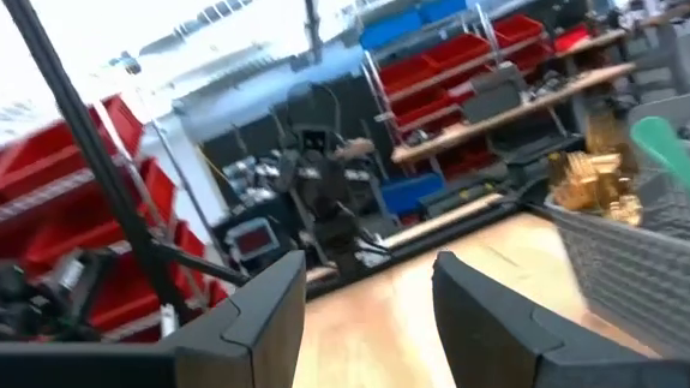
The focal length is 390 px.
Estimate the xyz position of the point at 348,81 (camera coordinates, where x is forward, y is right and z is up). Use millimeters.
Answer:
(4163, 35, 1211)

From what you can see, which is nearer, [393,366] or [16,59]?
[393,366]

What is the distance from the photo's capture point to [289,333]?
8.1cm

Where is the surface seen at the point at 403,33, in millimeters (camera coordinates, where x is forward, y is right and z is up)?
(3853, 580, 1593)

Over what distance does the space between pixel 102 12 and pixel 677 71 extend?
4.971m

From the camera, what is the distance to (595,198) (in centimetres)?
37.0

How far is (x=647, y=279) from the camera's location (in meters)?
0.328

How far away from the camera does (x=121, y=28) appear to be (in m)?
3.657

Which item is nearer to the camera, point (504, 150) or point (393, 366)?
point (393, 366)

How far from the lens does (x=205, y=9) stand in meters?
3.811

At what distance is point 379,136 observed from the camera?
4158 mm

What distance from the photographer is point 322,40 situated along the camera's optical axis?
417.9 centimetres

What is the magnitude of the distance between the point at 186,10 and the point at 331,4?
57.76 inches

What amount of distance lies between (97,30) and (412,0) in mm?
3041

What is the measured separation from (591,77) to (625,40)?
98.8cm

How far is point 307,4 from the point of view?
4062 mm

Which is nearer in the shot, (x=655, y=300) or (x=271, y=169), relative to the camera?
(x=655, y=300)

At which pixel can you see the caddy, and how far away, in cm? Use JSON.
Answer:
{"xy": [657, 269], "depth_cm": 31.2}
